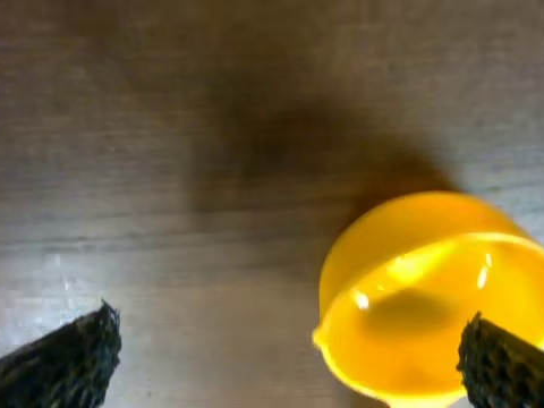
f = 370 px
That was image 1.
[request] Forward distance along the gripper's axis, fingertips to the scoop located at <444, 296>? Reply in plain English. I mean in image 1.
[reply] The scoop located at <444, 296>: 28 mm.
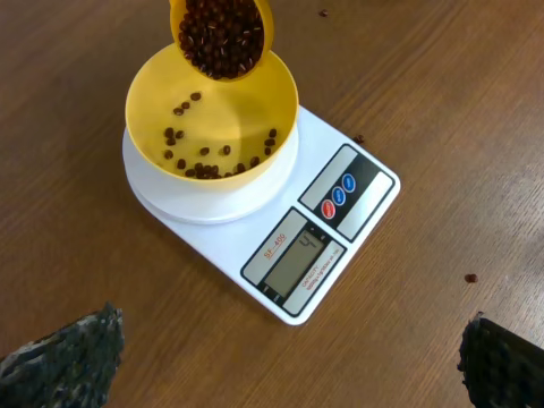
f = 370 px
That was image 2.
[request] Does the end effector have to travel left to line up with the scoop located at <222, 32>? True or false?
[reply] true
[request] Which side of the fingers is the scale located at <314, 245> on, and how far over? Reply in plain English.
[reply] That's 14 mm to the right.
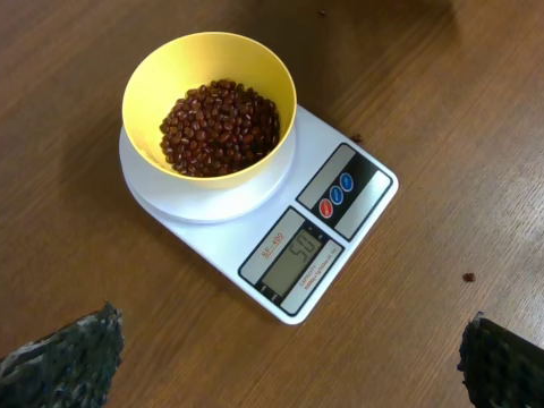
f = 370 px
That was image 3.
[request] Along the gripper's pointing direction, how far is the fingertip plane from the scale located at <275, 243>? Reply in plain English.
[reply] 174 mm along the approach axis.
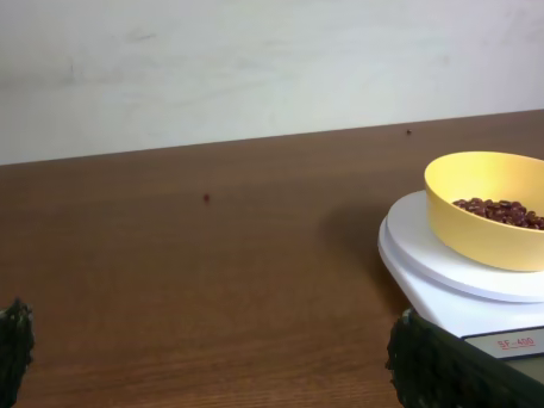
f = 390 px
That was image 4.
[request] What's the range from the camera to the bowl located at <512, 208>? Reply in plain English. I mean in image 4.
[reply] Close to 327 mm.
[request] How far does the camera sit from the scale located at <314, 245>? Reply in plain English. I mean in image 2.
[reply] Roughly 291 mm from the viewpoint.
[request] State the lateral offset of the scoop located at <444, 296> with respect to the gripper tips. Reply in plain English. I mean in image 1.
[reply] Close to 51 mm to the right.
